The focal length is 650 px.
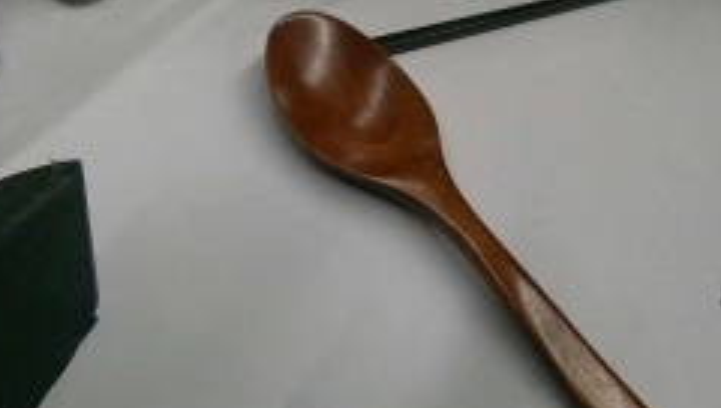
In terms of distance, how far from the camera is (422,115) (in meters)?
0.185

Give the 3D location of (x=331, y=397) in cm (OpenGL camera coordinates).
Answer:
(-0.6, -4.2, -14.5)

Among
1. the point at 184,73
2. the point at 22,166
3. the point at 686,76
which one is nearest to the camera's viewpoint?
the point at 22,166

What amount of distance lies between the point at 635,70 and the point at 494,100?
2.21 inches

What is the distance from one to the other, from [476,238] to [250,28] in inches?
4.30

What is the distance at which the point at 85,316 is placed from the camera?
0.264 ft

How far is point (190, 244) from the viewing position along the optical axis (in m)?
0.165

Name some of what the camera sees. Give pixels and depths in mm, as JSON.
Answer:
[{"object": "spoon", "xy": [377, 109], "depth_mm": 184}]

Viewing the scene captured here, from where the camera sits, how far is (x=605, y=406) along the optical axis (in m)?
0.144

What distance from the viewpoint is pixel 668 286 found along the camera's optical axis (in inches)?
6.71

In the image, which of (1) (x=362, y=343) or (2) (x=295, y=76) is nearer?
(1) (x=362, y=343)

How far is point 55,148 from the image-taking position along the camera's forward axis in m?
0.179

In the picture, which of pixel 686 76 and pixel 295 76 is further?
pixel 686 76

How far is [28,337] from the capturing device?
0.069 meters

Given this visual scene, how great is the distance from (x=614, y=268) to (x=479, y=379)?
5.0 centimetres

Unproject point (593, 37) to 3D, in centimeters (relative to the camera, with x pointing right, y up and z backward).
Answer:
(8.4, 6.0, -23.1)

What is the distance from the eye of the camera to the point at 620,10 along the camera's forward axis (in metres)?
0.243

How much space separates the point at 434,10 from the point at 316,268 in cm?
11.6
